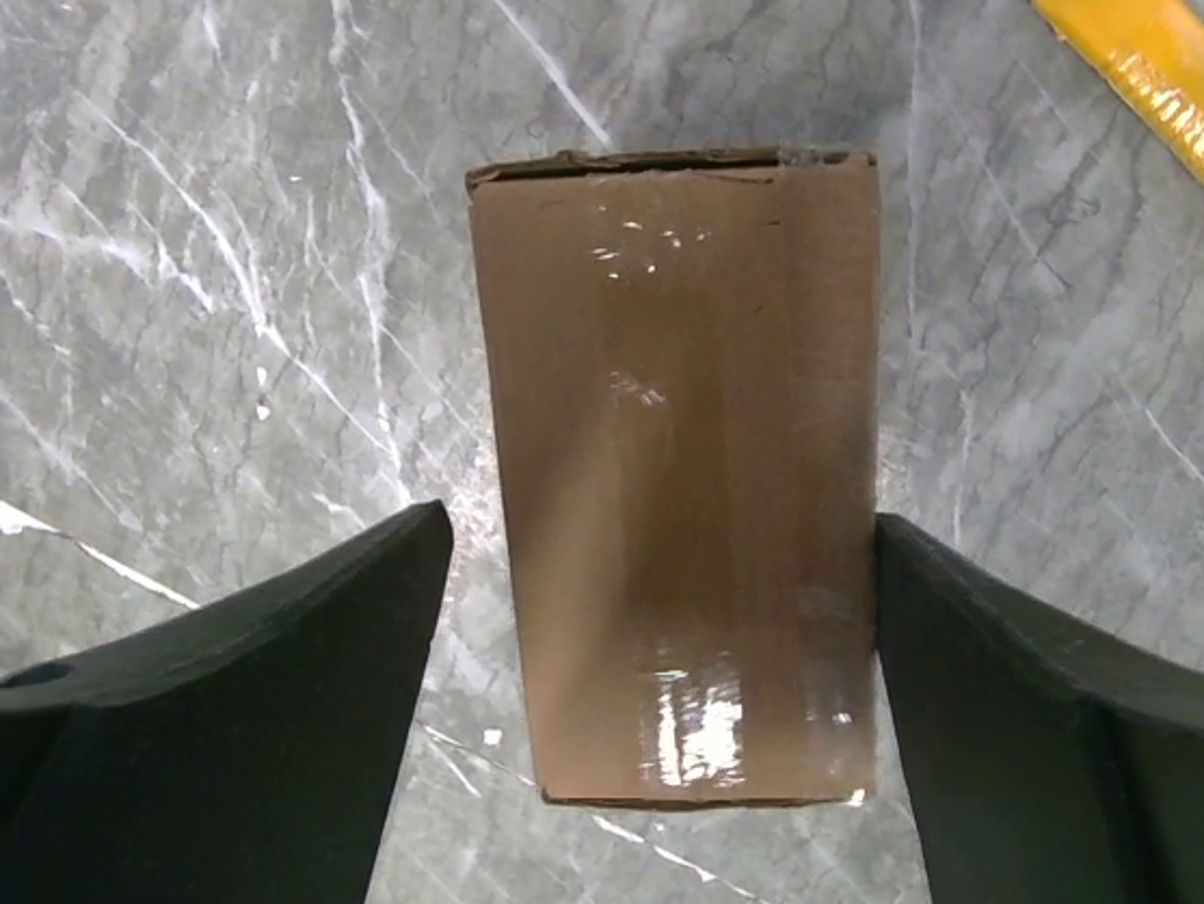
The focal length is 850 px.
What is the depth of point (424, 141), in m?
0.221
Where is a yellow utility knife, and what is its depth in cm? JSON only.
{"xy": [1116, 9], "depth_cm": 19.7}
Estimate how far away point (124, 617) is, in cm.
26.2
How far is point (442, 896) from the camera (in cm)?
28.5
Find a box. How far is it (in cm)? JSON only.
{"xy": [679, 301], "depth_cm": 12.6}
